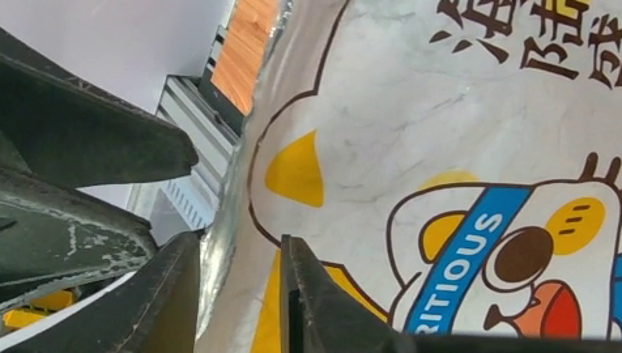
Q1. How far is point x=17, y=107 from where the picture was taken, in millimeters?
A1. The camera is 162 mm from point x=17, y=107.

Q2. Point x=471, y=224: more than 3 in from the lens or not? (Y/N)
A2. Y

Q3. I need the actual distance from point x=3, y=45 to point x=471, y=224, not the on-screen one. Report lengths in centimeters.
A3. 15.9 cm

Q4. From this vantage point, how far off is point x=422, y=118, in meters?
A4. 0.179 m or so.

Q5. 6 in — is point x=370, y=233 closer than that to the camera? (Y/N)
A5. N

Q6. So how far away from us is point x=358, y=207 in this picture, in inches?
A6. Roughly 7.3 in.

